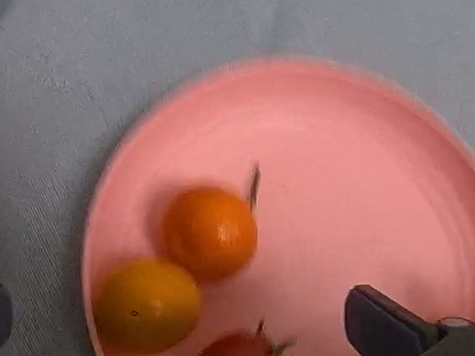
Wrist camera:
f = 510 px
**To tow the yellow-orange citrus further from the centre of the photo, which side of it should the rope be tied to, left or right?**
Left

**Looking at this photo directly, which side of the picture is the yellow-orange citrus on, right or left?**
Left

